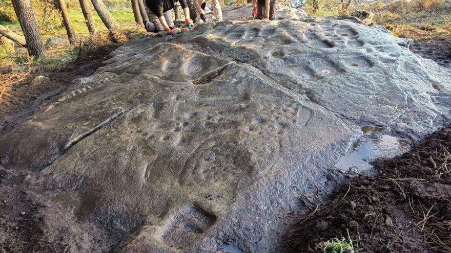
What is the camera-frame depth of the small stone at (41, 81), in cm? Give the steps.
Edges: (30, 85), (48, 77)
True size across the view: about 32.3 cm
Apparent size = sqrt((48 - 30)^2 + (85 - 77)^2) = 20 px
Focal length: about 300 px
Distance from the camera = focal length * true size / apparent size = 300 * 32.3 / 20 = 484.5 cm
